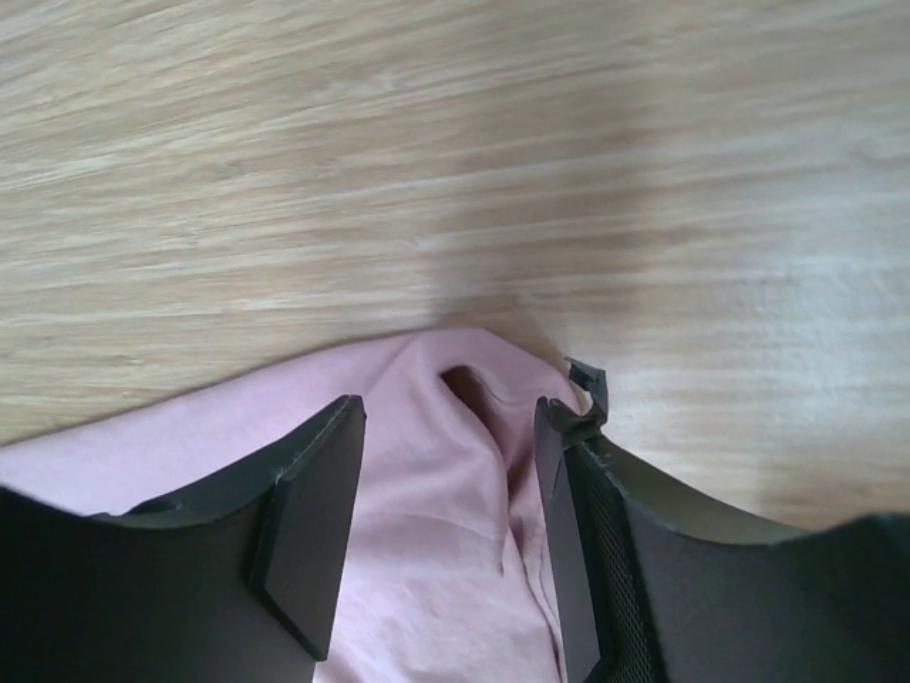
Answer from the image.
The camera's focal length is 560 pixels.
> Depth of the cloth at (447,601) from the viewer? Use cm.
23.2
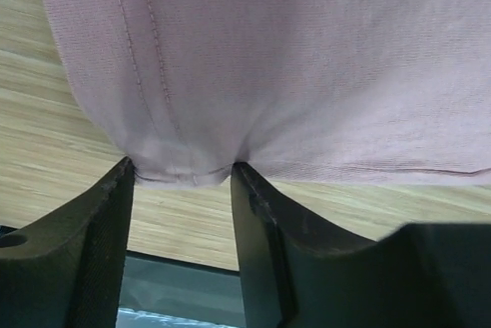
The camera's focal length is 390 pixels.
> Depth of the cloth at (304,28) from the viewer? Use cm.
9.6
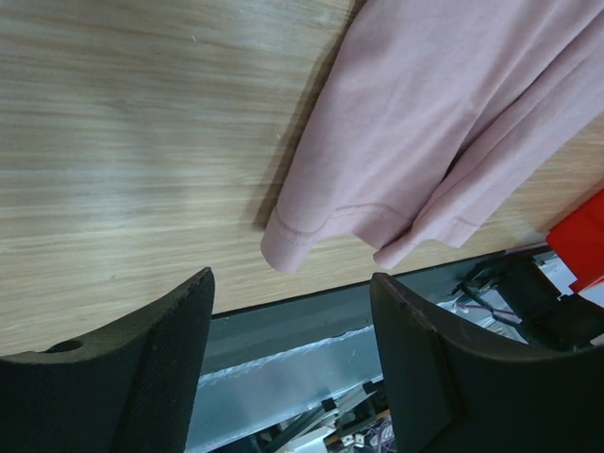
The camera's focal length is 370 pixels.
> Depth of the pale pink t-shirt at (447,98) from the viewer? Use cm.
18.0
